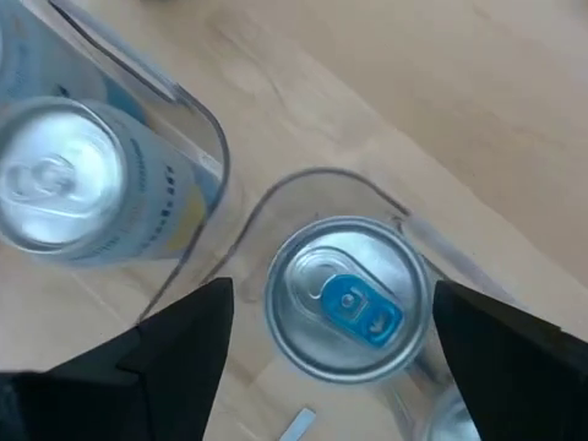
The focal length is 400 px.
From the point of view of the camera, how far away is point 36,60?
5.41 inches

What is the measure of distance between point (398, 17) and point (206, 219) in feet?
0.61

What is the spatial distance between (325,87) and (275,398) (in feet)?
0.67

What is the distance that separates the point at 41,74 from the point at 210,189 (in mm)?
132

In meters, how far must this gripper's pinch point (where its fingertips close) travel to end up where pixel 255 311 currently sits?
0.16

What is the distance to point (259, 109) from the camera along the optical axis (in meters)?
0.26

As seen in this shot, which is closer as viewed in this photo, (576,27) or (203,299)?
(203,299)

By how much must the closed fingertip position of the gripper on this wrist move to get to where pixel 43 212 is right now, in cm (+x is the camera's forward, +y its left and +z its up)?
(2.1, 9.4, 2.2)

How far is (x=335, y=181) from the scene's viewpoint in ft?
0.85

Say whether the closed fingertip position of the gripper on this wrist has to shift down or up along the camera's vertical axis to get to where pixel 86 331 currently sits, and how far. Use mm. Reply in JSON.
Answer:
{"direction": "down", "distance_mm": 53}

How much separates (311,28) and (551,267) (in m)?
0.22

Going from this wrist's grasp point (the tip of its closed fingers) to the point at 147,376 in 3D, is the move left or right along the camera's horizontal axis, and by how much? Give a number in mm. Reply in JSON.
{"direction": "left", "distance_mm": 34}

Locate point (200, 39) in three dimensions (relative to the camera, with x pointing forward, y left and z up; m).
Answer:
(0.268, 0.063, 0.122)

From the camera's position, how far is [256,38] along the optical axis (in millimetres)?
267

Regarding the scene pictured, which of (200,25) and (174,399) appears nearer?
(174,399)

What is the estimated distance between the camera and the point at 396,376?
25.0 centimetres

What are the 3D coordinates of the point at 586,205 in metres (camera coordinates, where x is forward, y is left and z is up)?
(0.252, -0.189, 0.010)

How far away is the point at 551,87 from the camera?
257mm

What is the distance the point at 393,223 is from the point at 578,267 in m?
0.12

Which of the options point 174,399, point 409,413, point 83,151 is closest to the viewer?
point 174,399

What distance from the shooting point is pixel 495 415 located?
0.08 m

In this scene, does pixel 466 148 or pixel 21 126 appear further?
pixel 466 148

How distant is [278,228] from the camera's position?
0.26 meters

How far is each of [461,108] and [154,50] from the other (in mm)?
208

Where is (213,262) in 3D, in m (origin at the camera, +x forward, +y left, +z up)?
(0.259, 0.052, -0.028)

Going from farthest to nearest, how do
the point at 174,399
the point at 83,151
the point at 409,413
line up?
the point at 409,413 > the point at 83,151 > the point at 174,399

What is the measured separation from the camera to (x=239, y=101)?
265mm
